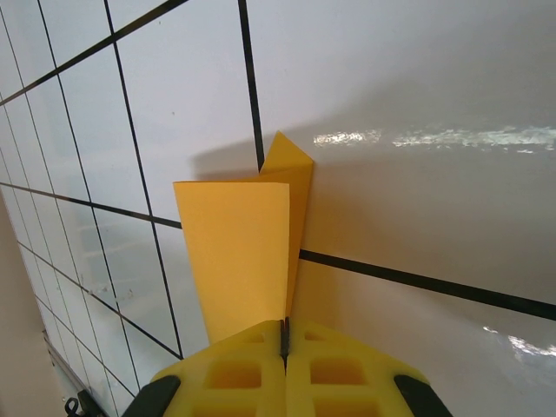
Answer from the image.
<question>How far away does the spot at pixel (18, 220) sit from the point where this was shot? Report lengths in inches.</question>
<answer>20.3</answer>
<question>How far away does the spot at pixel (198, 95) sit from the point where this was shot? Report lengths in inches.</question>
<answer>5.7</answer>
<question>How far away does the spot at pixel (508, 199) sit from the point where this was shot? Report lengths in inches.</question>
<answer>3.1</answer>
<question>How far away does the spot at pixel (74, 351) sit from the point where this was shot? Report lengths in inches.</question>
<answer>19.4</answer>
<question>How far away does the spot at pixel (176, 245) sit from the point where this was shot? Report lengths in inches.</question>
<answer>7.6</answer>
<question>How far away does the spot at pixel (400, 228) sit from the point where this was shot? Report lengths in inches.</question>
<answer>3.9</answer>
